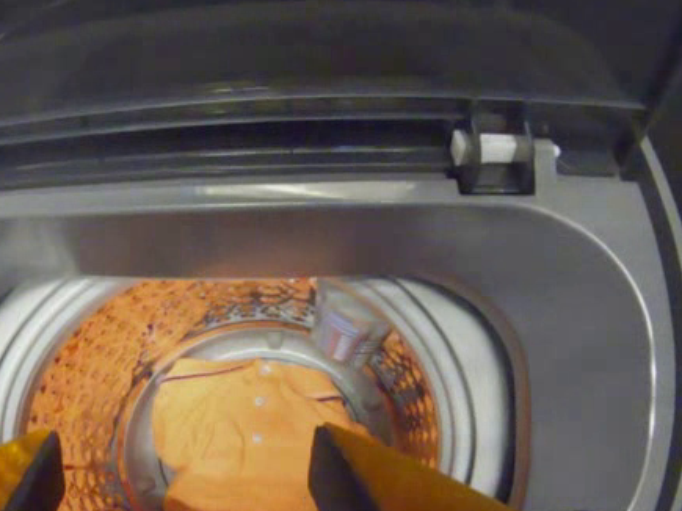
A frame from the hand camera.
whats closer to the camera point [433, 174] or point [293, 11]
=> Point [293, 11].
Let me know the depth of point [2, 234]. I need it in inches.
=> Approx. 6.4 inches.
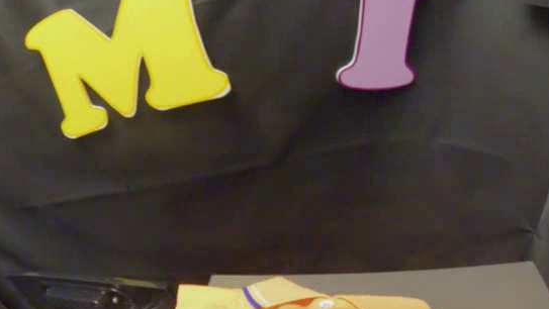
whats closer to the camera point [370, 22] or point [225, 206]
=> Point [370, 22].
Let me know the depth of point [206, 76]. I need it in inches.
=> Approx. 21.4 inches.
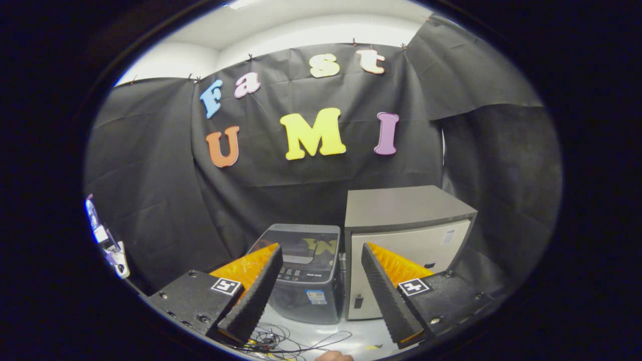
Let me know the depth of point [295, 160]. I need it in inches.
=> Approx. 28.3 inches.
